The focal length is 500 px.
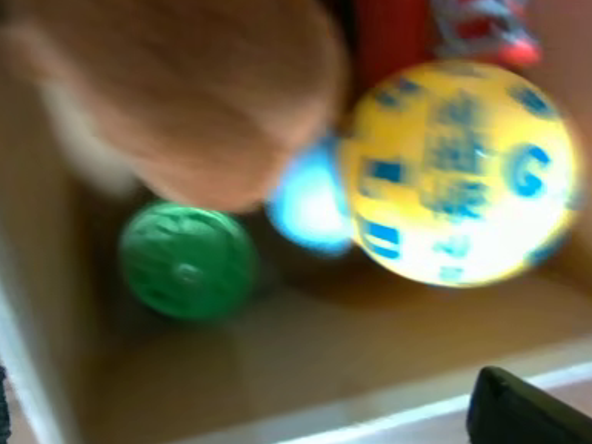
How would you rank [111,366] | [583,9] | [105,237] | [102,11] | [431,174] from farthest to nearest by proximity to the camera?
1. [105,237]
2. [111,366]
3. [583,9]
4. [431,174]
5. [102,11]

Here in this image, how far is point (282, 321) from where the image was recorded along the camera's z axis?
204 mm

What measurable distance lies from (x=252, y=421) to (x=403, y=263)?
69 millimetres

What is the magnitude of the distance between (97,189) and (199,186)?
0.085m

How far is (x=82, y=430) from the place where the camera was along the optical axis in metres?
0.150

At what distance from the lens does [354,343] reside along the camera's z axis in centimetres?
18.4

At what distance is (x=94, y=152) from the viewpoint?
201 mm

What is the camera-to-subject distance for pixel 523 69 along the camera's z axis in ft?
0.597

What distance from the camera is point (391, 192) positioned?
13.9cm

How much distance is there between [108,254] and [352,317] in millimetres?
109

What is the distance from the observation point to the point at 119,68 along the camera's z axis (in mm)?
114

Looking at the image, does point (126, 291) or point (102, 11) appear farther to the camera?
point (126, 291)

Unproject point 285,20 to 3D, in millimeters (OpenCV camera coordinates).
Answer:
(-3, -51, 127)

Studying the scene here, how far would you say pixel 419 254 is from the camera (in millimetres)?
143

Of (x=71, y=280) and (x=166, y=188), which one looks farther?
(x=71, y=280)

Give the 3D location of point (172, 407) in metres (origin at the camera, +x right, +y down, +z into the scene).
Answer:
(-0.042, 0.063, 0.166)

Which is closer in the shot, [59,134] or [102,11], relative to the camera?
[102,11]

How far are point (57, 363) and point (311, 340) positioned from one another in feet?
0.298

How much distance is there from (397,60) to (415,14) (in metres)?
0.014

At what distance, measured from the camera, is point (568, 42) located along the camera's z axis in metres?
0.164

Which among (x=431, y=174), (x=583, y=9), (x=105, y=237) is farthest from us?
(x=105, y=237)

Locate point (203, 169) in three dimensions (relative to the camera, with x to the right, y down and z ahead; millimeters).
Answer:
(-26, -15, 137)

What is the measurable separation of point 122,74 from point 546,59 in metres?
0.137
